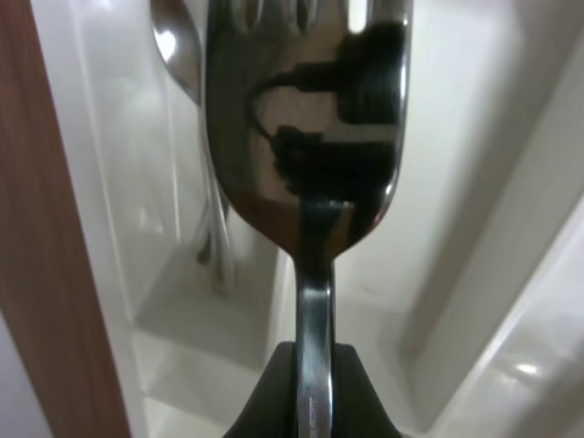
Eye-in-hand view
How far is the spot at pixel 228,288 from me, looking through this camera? about 27.5 centimeters
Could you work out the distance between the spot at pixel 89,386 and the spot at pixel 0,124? about 31.9 centimeters
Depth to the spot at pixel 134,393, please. about 31.7 centimeters
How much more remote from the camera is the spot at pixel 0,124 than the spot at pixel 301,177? about 20.2 centimeters
